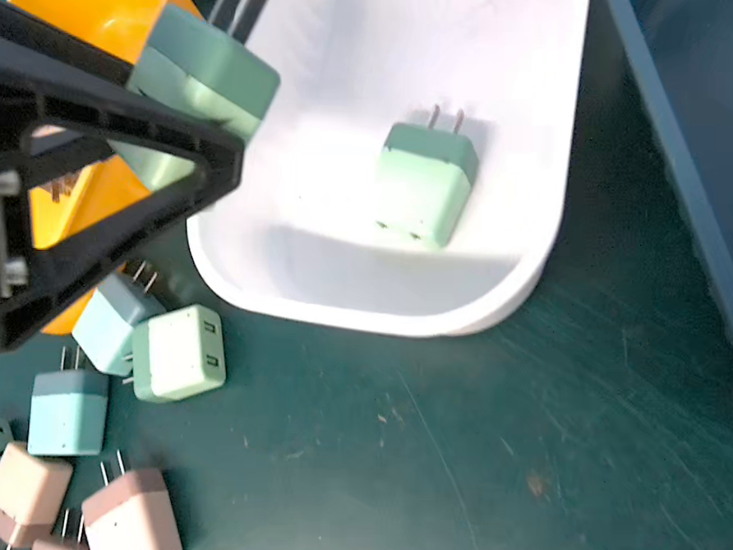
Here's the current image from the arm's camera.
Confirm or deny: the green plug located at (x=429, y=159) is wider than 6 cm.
no

